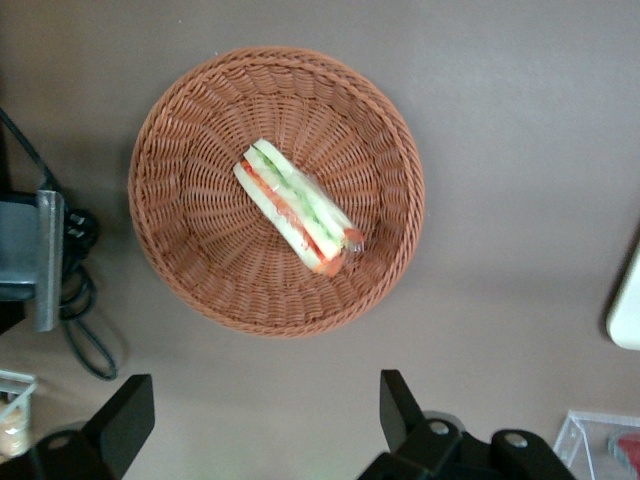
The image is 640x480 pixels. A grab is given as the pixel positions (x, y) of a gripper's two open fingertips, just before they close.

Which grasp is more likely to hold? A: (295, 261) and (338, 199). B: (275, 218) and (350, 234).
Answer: A

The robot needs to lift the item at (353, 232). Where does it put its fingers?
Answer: [[282, 246], [345, 205]]

